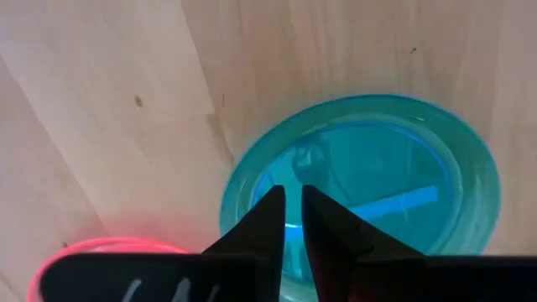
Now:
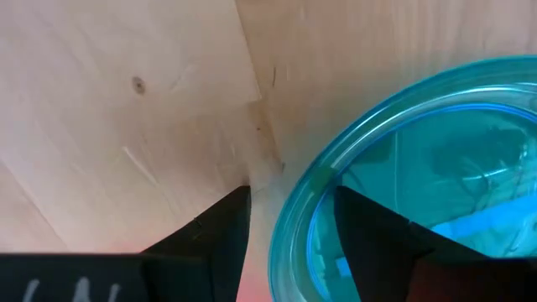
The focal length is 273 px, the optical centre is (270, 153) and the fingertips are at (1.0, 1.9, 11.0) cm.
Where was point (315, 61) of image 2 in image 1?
[249, 90]
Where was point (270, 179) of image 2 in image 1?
[223, 165]
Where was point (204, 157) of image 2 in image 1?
[178, 149]
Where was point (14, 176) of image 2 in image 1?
[61, 154]
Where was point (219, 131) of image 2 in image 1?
[188, 132]
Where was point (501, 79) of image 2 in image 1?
[381, 109]
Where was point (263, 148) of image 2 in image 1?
[218, 145]
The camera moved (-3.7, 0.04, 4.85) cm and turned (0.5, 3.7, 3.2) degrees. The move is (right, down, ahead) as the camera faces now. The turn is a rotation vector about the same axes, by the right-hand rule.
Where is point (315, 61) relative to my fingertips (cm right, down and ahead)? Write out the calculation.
Match in image 1: (249, 90)
Lens distortion: small
Corrected for the turn = (249, 90) rotated by (-0.5, -3.7, -3.2) degrees = (228, 94)
Disparity in x = 228 - 315 = -87 px
Pixels from centre = 228 - 270 = -42 px
Depth = (focal length * move right - pixels from centre * move ahead) / disparity = (273 * (-3.7) - (-42) * 4.85) / (-87) = (-1010.1 - (-203.7)) / (-87) = -806.4 / (-87) = 9.3 cm
Right of the camera = (x - centre x) * depth / focal length = (315 - 270) * 9.3 / 273 = 1.5 cm
Down from the camera = (y - centre y) * depth / focal length = (61 - 153) * 9.3 / 273 = -3.1 cm
Offset = (right, down, depth) - fingertips = (1.5, -3.1, 9.3) - (1.0, 1.9, 11.0) = (0.5, -5.0, -1.7) cm
Between the fingers? no
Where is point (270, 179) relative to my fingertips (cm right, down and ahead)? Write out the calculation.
Match in image 1: (223, 165)
Lens distortion: small
Corrected for the turn = (223, 165) rotated by (-0.5, -3.7, -3.2) degrees = (205, 171)
Disparity in x = 205 - 270 = -65 px
Pixels from centre = 205 - 270 = -65 px
Depth = (focal length * move right - pixels from centre * move ahead) / disparity = (273 * (-3.7) - (-65) * 4.85) / (-65) = (-1010.1 - (-315.25)) / (-65) = -694.85 / (-65) = 10.7 cm
Right of the camera = (x - centre x) * depth / focal length = (270 - 270) * 10.7 / 273 = 0.0 cm
Down from the camera = (y - centre y) * depth / focal length = (179 - 153) * 10.7 / 273 = 1.0 cm
Offset = (right, down, depth) - fingertips = (0.0, 1.0, 10.7) - (1.0, 1.9, 11.0) = (-1.0, -0.9, -0.3) cm
Between the fingers? yes
